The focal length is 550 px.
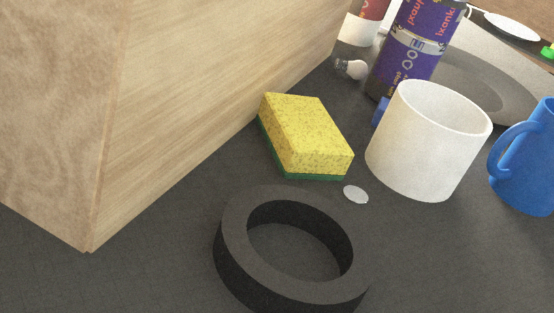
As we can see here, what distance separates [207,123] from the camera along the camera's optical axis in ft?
1.345

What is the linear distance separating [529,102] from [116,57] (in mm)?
654

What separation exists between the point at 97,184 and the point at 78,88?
0.190 feet

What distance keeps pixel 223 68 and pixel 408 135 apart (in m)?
0.180

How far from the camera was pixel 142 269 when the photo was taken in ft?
1.105

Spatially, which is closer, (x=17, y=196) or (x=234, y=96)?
(x=17, y=196)

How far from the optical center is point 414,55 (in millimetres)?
585

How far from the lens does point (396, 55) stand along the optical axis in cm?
59.4

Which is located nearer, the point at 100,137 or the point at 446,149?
the point at 100,137

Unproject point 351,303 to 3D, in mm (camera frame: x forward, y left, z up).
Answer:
(341, -46, -92)

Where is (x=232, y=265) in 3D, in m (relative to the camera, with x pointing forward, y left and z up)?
(0.337, 0.027, -0.067)

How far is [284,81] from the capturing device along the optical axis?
560 millimetres

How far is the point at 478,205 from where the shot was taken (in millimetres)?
522

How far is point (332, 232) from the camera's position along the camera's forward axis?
0.399 meters

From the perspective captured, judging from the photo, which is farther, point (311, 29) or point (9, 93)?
point (311, 29)

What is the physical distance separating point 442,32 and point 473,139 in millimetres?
159

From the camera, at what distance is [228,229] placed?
0.353 metres
